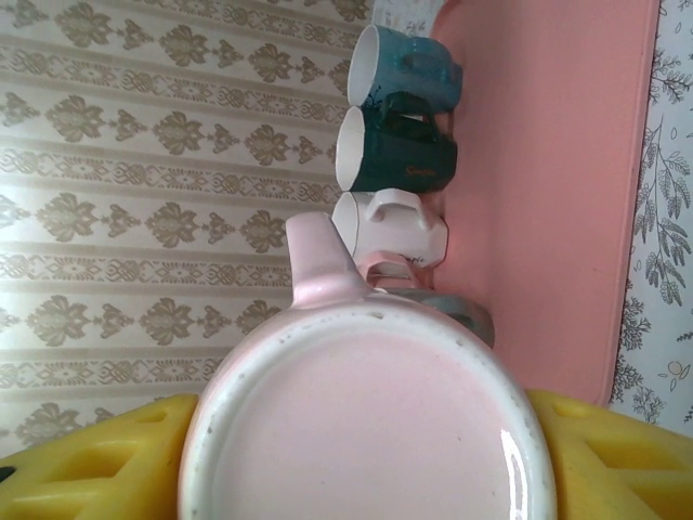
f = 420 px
Range to the spot at pixel column 81, row 467? Report lengths in cm. Number only.
7.1
Depth to the spot at pixel column 406, row 82, please. Report lengths in cm. Number only.
40.5
closer one? the spot at pixel column 589, row 70 / the spot at pixel column 225, row 397
spot at pixel column 225, row 397
camera to the spot at pixel column 74, row 408 distance pls
Report lengths in cm. Number only.
56.2
The spot at pixel column 41, row 390 — depth? Report lengths in cm. Number only.
55.1
What is the Euclidean distance between the spot at pixel column 406, row 82 and the spot at pixel column 74, row 408? Report lengths in cm. Number only.
58.7
Can you tell how far the spot at pixel column 52, row 418 is from the camera? Report lengths in cm. Number only.
55.3
The spot at pixel column 52, row 418 from the spot at pixel column 81, row 467, distance? Report lengths in cm. Number only.
62.0
